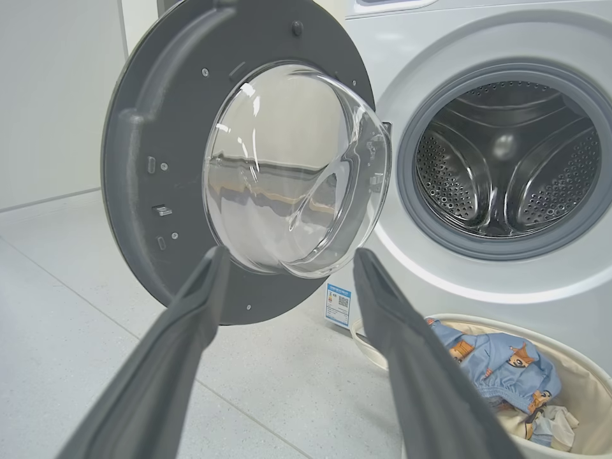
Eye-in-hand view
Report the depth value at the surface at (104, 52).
approx. 167.2cm
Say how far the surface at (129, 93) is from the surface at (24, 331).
approx. 93.3cm
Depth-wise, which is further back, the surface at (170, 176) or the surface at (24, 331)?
the surface at (24, 331)
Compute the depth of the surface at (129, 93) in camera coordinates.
approx. 28.9cm
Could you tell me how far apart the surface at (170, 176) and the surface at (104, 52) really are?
approx. 191.8cm
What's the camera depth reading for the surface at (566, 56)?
approx. 43.4cm
